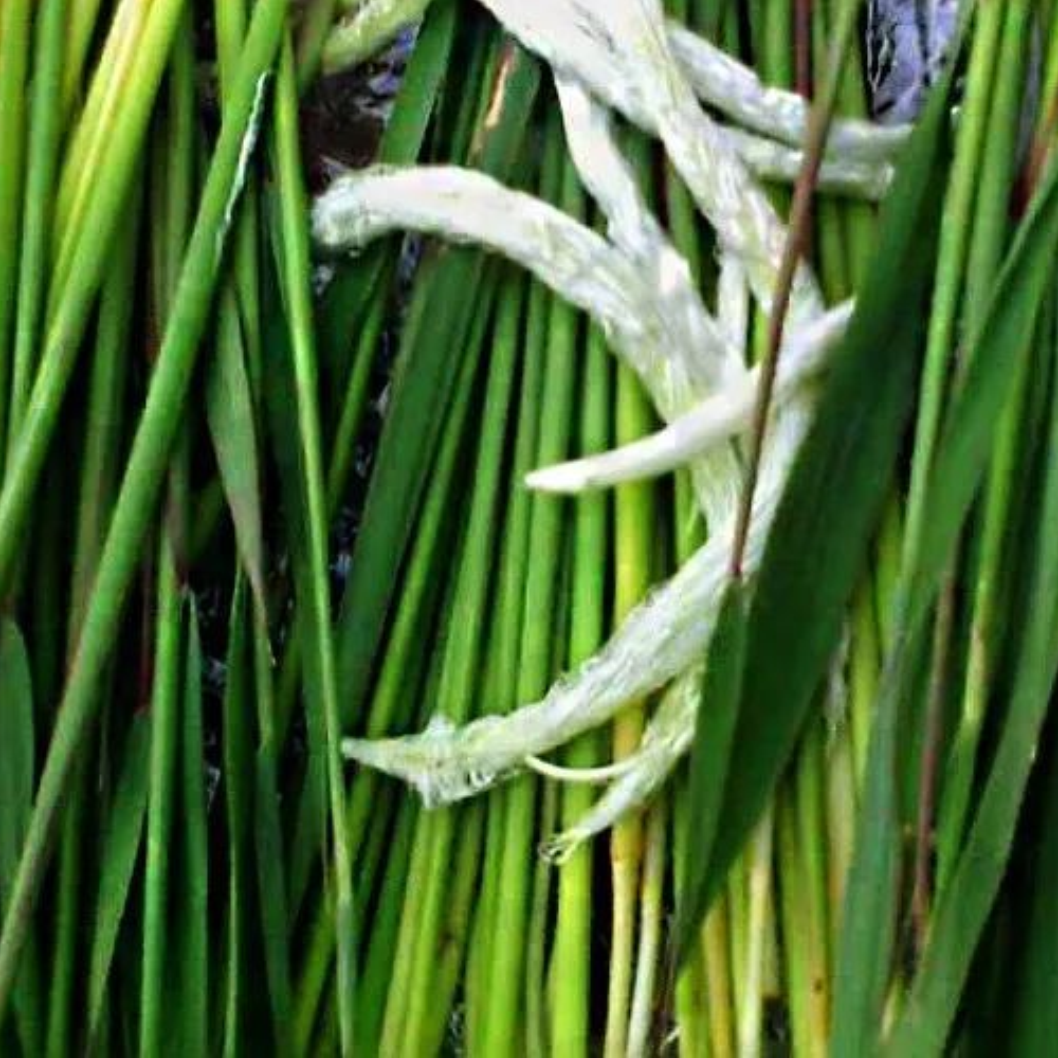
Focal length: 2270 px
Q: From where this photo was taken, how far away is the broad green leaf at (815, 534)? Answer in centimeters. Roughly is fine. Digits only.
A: 35
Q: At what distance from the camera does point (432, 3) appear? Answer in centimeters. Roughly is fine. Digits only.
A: 40
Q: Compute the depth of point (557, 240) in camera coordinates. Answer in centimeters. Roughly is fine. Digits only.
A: 37
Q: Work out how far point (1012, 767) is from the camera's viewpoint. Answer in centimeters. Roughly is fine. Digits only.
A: 34
